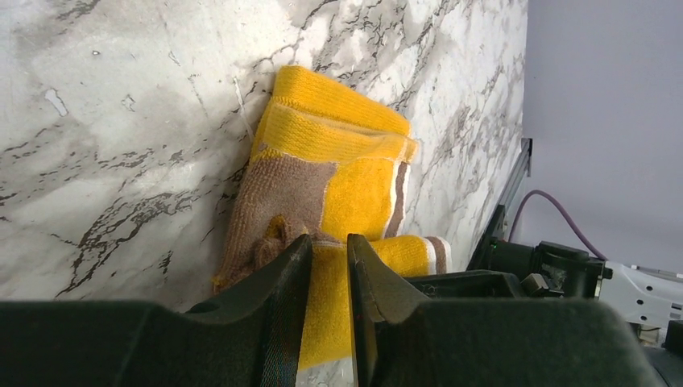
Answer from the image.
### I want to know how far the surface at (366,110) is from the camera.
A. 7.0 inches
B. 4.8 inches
A

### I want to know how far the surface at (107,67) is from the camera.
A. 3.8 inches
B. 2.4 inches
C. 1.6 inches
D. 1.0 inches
A

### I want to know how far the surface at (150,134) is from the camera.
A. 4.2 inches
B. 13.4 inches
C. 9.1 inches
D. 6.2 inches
A

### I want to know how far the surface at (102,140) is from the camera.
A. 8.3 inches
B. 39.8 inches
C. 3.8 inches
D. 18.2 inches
C

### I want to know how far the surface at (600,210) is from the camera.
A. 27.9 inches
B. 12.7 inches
A

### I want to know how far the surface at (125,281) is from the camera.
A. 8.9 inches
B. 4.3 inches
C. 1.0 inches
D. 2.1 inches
B

